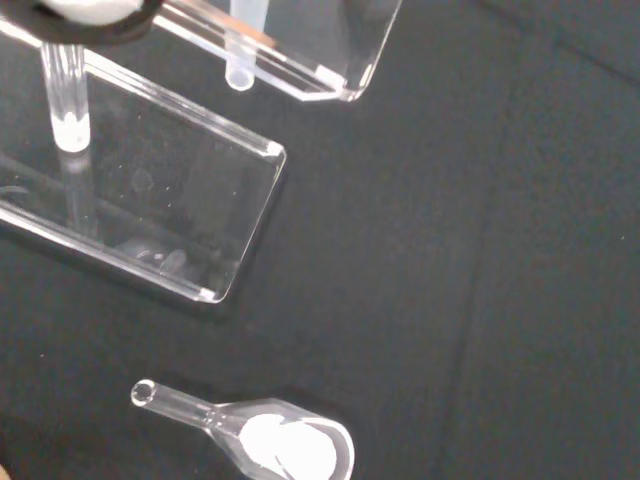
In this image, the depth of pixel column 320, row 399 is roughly 12.3 inches.
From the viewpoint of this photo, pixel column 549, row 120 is 16.7 inches away.
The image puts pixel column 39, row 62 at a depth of 12.6 inches.
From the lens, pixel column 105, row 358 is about 11.2 inches away.
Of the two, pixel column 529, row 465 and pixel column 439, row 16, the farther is pixel column 439, row 16.
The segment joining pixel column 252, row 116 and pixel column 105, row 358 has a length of 6.1 inches.
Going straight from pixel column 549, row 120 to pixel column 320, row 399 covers 10.0 inches.
